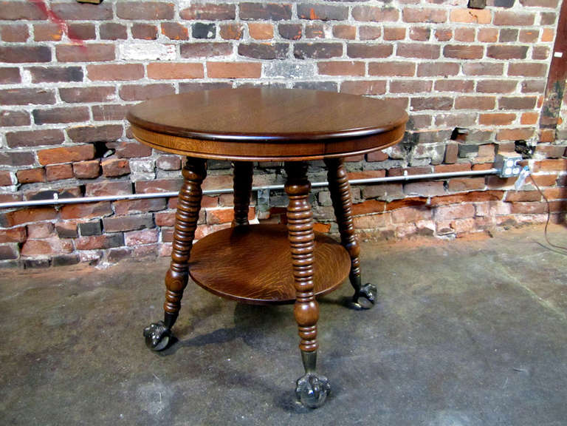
What's farther from the viewpoint: the dark brick near (85, 52) or the oak tabletop near (267, 116)? Answer: the dark brick
Roughly how long would you say the oak tabletop near (267, 116) is? Answer: 2.2 ft
How far does the oak tabletop near (267, 116) sit from the red brick near (35, 137)? Answer: 2.9 ft
Longest visible extent of the red brick near (35, 137)? Answer: 0.6 ft
How long is the dark brick near (85, 52) in actual size? Answer: 0.7 ft
